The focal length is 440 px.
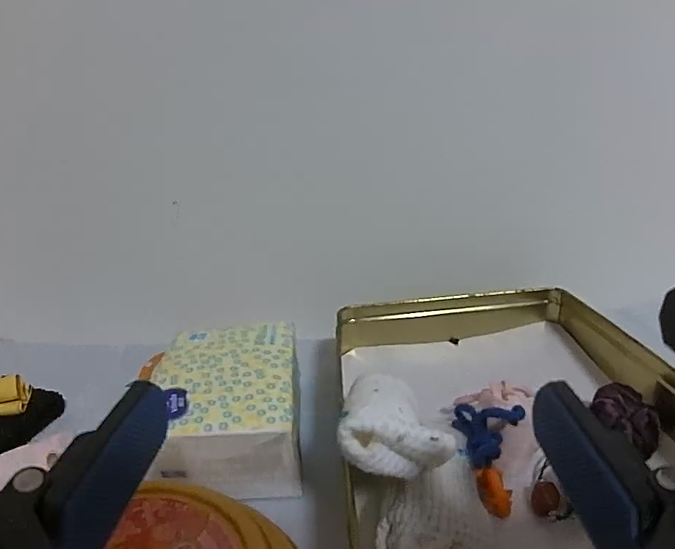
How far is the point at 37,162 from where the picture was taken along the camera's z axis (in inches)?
14.32

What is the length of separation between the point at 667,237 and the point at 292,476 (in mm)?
454

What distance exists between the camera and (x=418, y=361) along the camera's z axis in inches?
14.32

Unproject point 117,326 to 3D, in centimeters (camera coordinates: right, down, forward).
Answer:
(-22.8, 5.6, 42.3)

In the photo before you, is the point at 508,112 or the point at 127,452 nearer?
the point at 127,452

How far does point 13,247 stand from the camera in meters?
0.394

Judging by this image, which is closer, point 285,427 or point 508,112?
point 285,427

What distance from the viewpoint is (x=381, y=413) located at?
0.596 ft

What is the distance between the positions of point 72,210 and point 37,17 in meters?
0.201

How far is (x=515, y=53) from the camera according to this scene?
13.26 inches

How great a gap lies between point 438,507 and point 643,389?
196mm

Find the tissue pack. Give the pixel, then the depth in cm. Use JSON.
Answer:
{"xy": [236, 409], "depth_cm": 23.5}

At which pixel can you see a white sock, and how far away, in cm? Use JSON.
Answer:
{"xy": [420, 495], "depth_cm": 17.7}

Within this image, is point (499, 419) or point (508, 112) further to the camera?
point (508, 112)

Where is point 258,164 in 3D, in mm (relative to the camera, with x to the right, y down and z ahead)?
(-68, -94, 372)

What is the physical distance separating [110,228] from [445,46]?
347 millimetres

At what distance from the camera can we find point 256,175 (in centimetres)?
37.6

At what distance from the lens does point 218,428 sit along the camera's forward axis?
8.73 inches

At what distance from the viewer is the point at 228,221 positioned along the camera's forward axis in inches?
15.34
